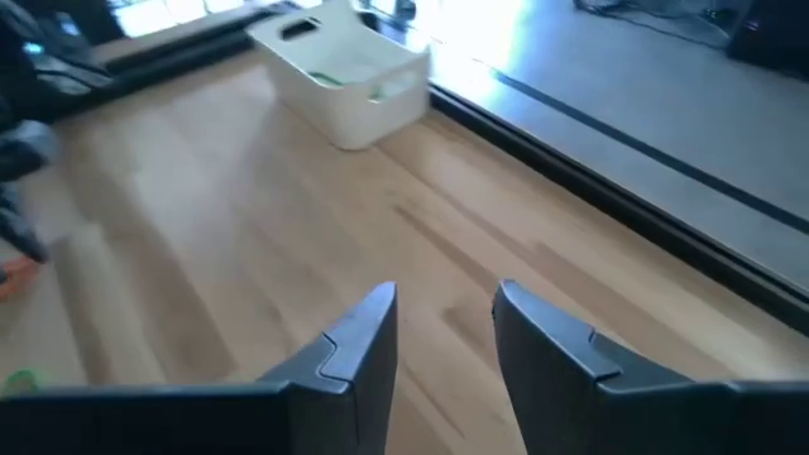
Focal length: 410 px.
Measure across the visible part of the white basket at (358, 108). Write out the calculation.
True size ~ 15.3 cm
Opposite edges: (282, 99), (397, 44)
Size in pixels = sqrt((397 - 282)**2 + (99 - 44)**2) = 127 px
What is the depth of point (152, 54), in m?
0.57
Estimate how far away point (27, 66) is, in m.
0.47
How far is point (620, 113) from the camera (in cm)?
189.5
